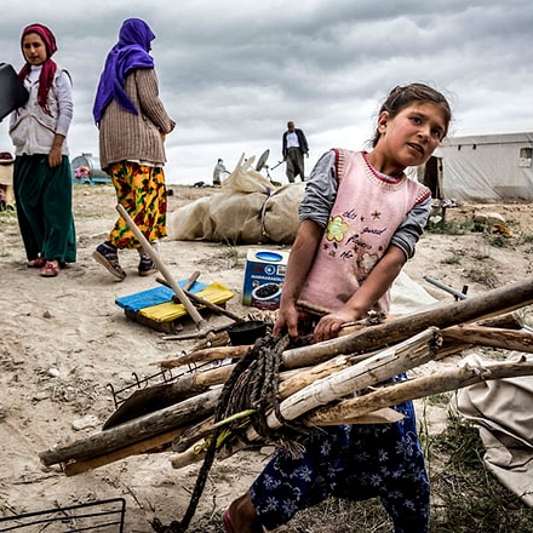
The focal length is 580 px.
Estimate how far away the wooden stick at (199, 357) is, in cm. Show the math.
Edge pixels: (159, 363), (248, 349)
Real span ≈ 29.5 cm
Apparent span = √((248 − 159)² + (363 − 349)²) = 90 px
Distance from the camera = focal length × real span ÷ apparent span = 580 × 29.5 ÷ 90 = 190.1 cm
